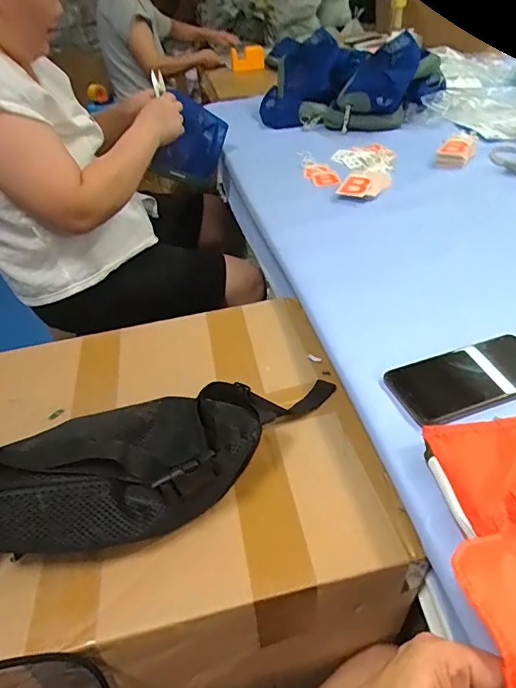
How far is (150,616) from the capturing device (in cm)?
36.9

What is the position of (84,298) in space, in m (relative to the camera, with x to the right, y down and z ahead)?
(-0.385, -0.102, 1.014)

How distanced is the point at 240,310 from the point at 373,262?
20.9 centimetres

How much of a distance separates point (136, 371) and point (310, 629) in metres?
0.352

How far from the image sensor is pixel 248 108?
139.5 cm

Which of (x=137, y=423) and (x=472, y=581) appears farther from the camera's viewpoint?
(x=137, y=423)

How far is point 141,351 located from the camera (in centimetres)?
61.5

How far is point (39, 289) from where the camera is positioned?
96.3cm

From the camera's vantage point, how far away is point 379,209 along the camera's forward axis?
0.806 meters

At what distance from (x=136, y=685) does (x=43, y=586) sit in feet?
0.394

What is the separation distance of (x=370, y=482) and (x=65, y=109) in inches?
37.93

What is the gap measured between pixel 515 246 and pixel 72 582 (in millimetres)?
707

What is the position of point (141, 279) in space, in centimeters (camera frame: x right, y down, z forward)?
(-26.7, -14.9, 105.1)

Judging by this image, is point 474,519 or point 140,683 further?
point 140,683

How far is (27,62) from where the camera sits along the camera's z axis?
0.847 metres

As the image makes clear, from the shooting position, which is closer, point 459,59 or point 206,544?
point 206,544

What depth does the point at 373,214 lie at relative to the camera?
0.789m

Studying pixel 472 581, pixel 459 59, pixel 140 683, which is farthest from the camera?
pixel 459 59

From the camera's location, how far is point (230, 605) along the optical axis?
372 millimetres

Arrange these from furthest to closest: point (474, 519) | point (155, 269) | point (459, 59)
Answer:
point (459, 59) > point (155, 269) > point (474, 519)

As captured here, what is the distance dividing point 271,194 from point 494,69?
3.418ft

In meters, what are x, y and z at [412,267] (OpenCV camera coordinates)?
(0.222, -0.110, 0.655)

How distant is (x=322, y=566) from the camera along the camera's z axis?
0.388m
